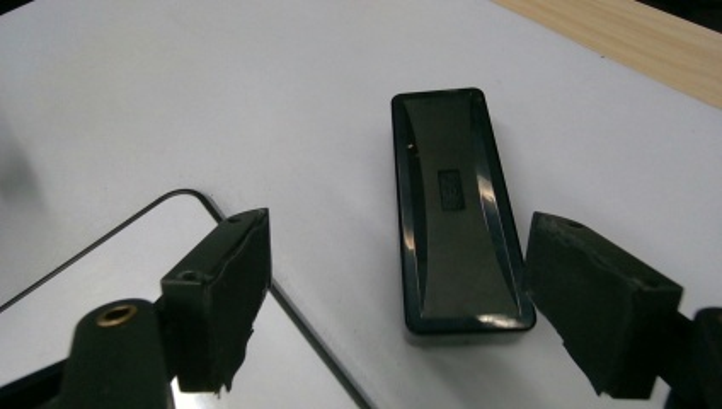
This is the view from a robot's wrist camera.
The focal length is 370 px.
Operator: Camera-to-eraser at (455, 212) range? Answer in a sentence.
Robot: Relative to the camera, the eraser at (455, 212) sits at a depth of 6.2 inches.
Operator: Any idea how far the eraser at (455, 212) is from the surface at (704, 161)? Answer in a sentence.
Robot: The eraser at (455, 212) and the surface at (704, 161) sit about 5.4 inches from each other.
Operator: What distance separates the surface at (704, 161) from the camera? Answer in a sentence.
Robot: The surface at (704, 161) lies at roughly 7.3 inches from the camera.
